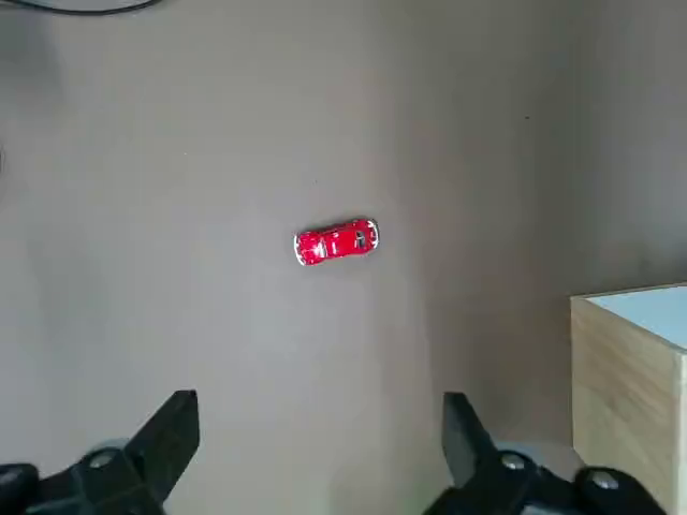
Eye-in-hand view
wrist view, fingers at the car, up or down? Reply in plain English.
Aiming the end effector at the car requires, in the camera image, a move up.
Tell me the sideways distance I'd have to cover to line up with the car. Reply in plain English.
The off-center distance of the car from the gripper centerline is 1.7 centimeters right.
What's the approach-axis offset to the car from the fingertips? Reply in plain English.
In the pointing direction, the distance still to close between the jaws and the car is 42.9 centimeters.
